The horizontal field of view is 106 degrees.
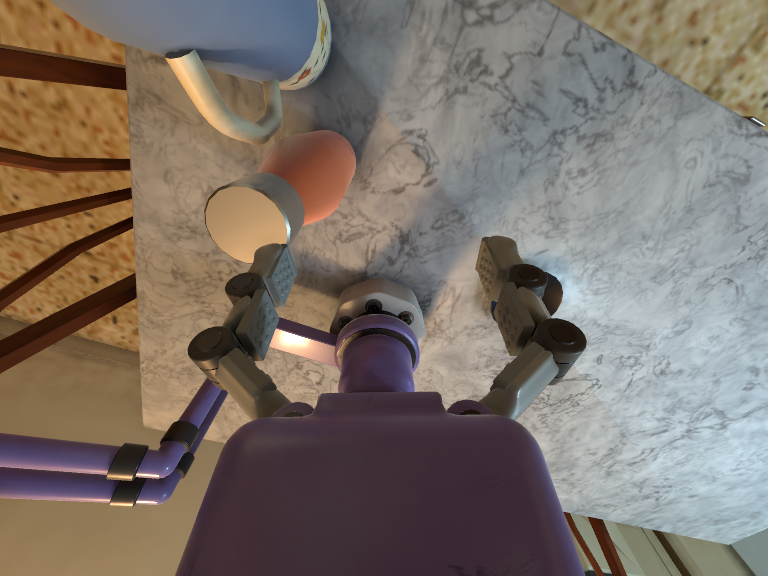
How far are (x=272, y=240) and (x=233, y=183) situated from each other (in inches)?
1.20

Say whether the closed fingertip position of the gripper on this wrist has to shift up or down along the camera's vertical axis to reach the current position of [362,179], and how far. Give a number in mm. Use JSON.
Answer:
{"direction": "up", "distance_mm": 127}

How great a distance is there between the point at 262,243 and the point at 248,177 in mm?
34

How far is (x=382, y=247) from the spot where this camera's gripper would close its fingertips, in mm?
302

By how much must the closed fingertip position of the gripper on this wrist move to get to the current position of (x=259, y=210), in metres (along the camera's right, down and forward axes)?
(-0.060, -0.023, 0.010)

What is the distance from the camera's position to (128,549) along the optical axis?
977mm

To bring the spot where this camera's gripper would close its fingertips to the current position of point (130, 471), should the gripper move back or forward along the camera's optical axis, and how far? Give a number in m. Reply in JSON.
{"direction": "forward", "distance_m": 0.076}

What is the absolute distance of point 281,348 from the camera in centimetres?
40.9

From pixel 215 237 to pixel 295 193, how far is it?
4.8 centimetres

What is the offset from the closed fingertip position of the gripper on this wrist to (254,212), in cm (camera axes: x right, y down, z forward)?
(-6.3, -2.2, 1.1)

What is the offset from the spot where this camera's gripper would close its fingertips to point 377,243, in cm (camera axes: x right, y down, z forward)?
(-1.0, -5.0, 29.6)

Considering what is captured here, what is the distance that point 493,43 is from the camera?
0.31m

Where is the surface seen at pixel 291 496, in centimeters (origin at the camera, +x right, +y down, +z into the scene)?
(-1.5, 3.4, 4.8)

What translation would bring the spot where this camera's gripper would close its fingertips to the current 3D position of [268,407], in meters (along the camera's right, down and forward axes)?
(-0.031, 0.047, -0.052)

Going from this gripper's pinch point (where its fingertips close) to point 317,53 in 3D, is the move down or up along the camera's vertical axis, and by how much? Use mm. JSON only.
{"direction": "up", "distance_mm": 198}

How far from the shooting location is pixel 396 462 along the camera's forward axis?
0.05m

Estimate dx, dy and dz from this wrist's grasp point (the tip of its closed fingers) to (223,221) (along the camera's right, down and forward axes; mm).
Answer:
(-79, -18, 13)

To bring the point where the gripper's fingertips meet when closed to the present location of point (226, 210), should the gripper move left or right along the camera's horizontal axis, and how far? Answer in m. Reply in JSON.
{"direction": "left", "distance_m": 0.076}

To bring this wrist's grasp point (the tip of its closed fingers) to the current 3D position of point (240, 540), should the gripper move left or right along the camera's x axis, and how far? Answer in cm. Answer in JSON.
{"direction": "left", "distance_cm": 2.2}

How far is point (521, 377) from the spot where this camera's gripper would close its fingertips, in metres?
0.07
